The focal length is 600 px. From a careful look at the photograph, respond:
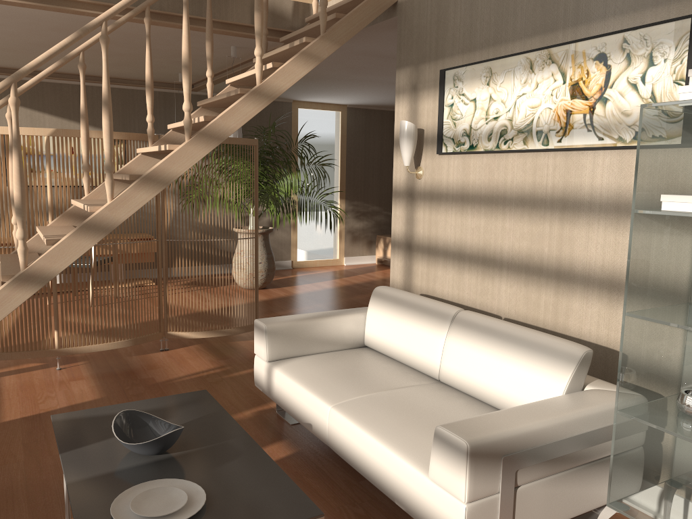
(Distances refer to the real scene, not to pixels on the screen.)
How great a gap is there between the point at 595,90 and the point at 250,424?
241cm

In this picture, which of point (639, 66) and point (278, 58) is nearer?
point (639, 66)

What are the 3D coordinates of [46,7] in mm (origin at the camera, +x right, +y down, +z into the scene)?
(-1917, -1613, 3841)

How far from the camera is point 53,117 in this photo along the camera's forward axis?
22.9ft

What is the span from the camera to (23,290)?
9.84 ft

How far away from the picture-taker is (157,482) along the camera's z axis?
2.06 metres

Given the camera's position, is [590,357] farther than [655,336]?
Yes

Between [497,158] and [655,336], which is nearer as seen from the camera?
[655,336]

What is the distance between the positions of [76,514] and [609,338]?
2.20 metres

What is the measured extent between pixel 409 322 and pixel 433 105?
135 centimetres

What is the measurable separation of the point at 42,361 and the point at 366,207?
5.77 meters

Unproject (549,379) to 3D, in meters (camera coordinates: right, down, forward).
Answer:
(0.80, 0.47, 2.34)

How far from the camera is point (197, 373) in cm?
414

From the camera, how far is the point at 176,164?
3296 millimetres

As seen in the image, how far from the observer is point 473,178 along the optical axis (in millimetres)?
3344

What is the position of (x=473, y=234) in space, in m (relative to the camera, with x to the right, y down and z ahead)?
(0.72, -0.14, 3.37)

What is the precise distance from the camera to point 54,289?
13.4 feet

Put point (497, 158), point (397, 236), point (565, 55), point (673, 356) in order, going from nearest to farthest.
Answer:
point (673, 356) < point (565, 55) < point (497, 158) < point (397, 236)

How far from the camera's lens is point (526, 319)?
120 inches

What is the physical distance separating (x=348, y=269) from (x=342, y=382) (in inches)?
236

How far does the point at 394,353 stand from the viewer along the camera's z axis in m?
3.21

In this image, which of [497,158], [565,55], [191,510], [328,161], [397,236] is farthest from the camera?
[328,161]

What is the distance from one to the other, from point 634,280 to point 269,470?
1409 millimetres
